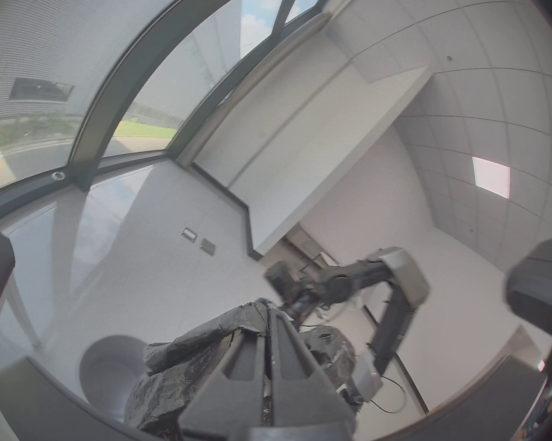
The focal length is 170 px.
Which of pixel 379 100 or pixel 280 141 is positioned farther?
pixel 280 141

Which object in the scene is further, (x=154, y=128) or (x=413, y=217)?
(x=413, y=217)

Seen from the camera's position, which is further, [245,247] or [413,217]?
[413,217]

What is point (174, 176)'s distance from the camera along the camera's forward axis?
1666mm

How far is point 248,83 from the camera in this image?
5.737 feet

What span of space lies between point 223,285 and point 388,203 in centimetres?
338.3

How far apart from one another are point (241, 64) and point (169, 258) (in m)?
2.229

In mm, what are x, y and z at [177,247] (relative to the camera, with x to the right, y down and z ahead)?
(-614, 169, 985)

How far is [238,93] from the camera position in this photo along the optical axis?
70.79 inches

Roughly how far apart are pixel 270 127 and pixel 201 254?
200.9 centimetres

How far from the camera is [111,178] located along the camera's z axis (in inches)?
33.45

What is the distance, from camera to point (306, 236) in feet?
9.122

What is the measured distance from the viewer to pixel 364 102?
1.850 metres

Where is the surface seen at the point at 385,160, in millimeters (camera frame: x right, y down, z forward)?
(2016, -1099, 2823)

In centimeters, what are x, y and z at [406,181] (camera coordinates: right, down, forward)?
(266.5, -79.1, 304.6)

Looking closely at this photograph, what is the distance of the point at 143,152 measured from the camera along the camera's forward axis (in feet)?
4.371

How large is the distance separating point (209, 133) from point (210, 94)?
0.486 meters

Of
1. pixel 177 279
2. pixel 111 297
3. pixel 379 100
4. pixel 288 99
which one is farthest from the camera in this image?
pixel 288 99

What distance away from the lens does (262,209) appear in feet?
7.160

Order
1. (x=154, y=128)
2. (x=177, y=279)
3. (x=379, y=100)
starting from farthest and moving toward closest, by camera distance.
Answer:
(x=379, y=100) > (x=154, y=128) > (x=177, y=279)

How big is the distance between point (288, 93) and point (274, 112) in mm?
364

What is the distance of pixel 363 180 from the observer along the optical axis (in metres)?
2.881

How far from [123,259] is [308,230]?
2.682 meters
